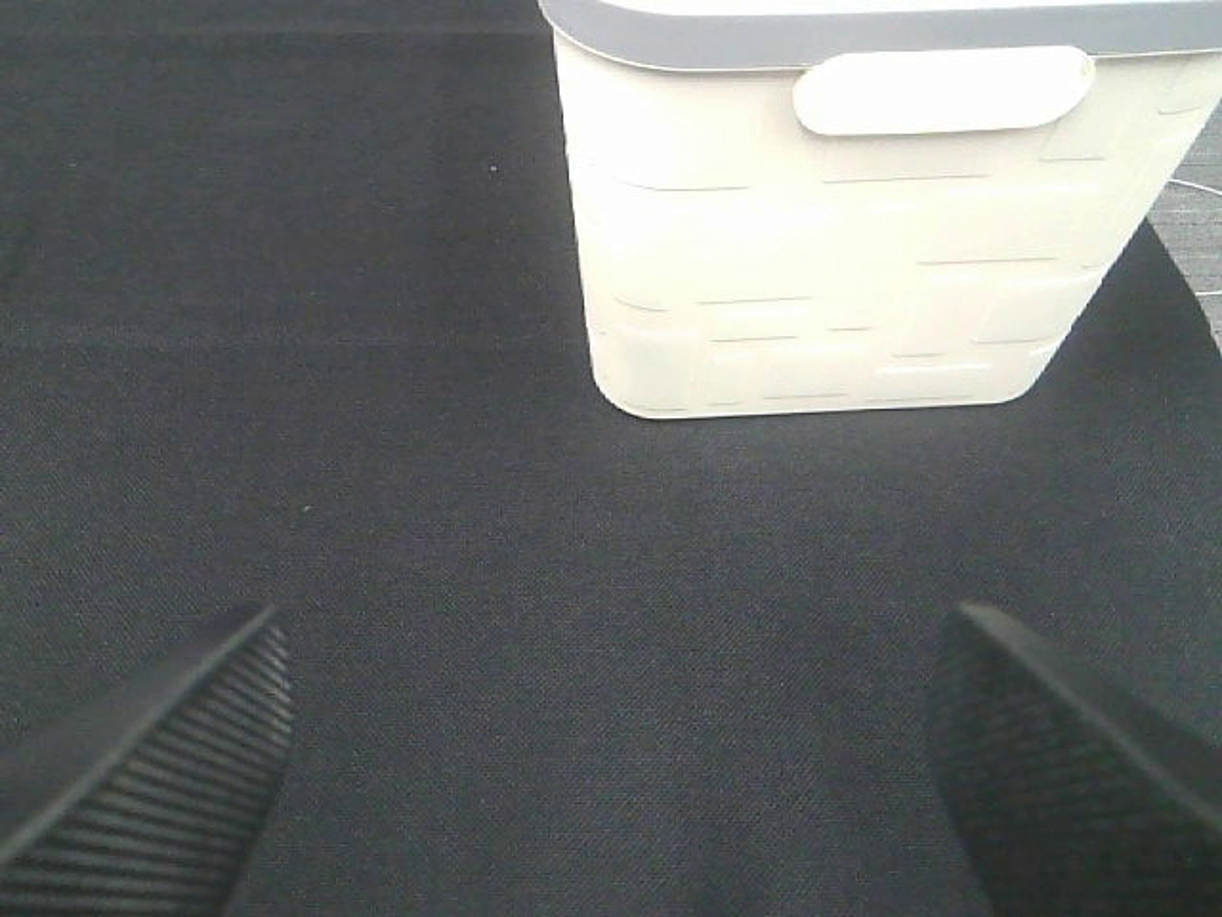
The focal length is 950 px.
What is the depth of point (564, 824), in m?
0.337
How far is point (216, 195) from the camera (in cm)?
54.8
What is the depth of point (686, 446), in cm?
43.8
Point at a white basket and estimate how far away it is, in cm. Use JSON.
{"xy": [778, 268], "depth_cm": 36.6}
